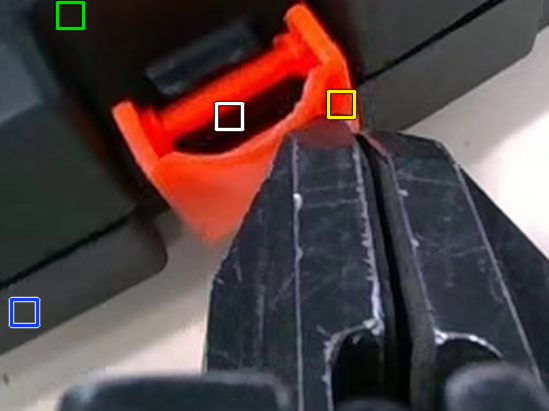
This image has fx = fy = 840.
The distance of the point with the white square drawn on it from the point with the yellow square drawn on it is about 1.4 centimetres.
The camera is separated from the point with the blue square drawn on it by 12.3 centimetres.
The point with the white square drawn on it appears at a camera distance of 10.1 centimetres.
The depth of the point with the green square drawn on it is 9.5 centimetres.
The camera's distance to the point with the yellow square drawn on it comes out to 10.1 centimetres.
